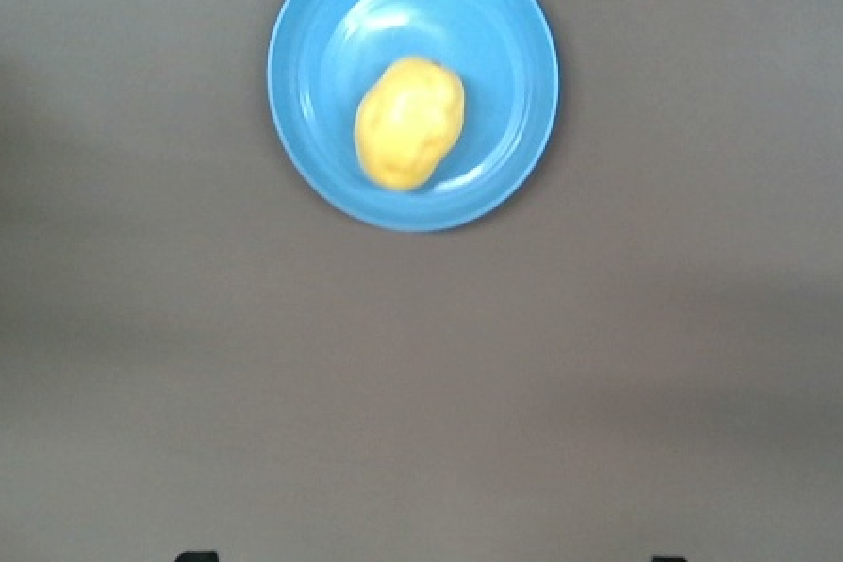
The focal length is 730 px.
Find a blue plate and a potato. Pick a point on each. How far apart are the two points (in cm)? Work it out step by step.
Blue plate: pixel (515, 12), depth ≈ 49.4 cm
Potato: pixel (408, 123), depth ≈ 48.2 cm
Difference across the image ≈ 10.6 cm
Depth difference = 49.4 - 48.2 = 1.2 cm
Distance = sqrt(difference across the image^2 + depth difference^2) = sqrt(10.6^2 + 1.2^2) = 10.7 cm
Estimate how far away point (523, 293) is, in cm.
56.7
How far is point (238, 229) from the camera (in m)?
0.559
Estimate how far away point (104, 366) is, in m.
0.597
